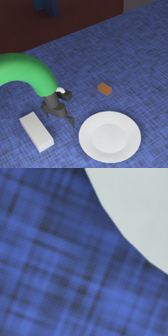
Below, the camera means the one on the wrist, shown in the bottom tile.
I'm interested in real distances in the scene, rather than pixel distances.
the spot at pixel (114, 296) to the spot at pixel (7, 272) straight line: 6 cm
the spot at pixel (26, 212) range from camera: 19 cm
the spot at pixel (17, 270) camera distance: 20 cm
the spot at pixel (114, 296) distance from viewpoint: 21 cm
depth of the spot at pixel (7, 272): 20 cm
